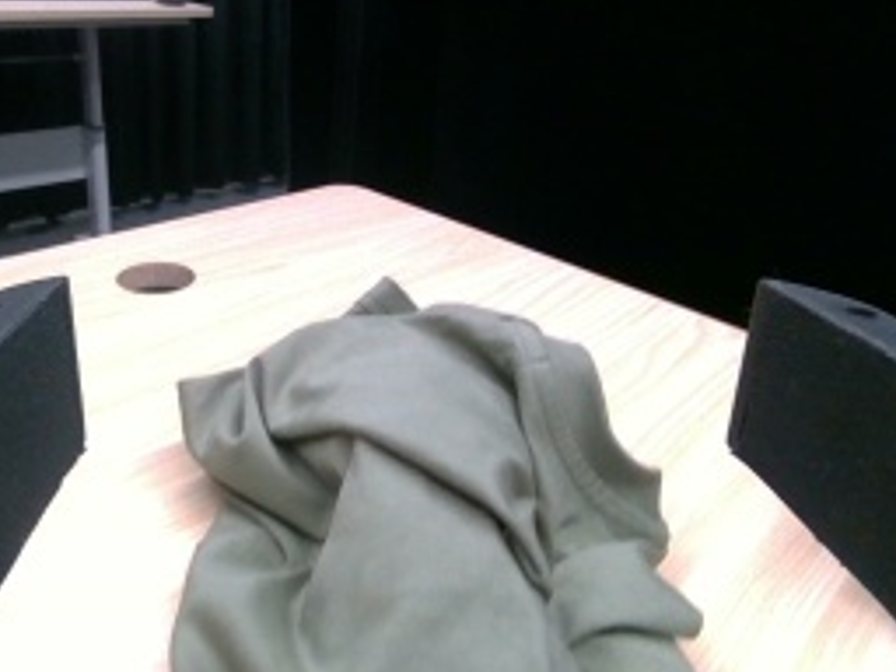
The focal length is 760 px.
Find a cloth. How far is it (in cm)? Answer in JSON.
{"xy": [421, 509], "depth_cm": 21.6}
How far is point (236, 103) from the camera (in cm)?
274.3
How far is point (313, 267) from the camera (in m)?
0.52
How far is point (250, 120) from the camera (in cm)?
279.3
